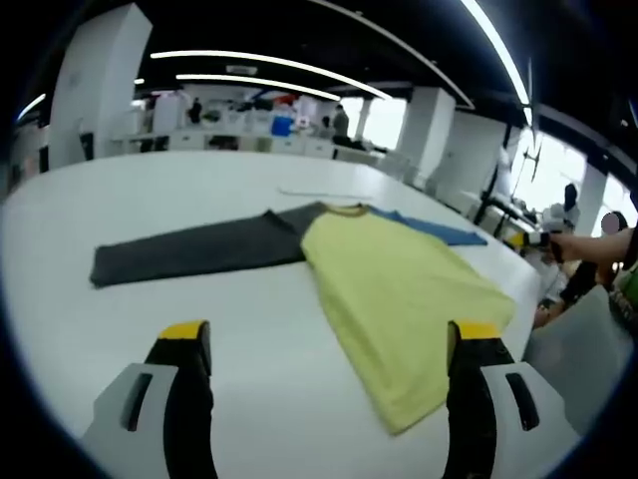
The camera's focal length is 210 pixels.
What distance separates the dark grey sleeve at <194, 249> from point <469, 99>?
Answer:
Approximately 5.40 m.
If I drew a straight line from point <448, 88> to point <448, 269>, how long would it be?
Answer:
roughly 4.89 m
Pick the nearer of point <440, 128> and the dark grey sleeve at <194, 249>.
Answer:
The dark grey sleeve at <194, 249>.
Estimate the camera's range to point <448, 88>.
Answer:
The camera is 3.18 m from point <448, 88>.
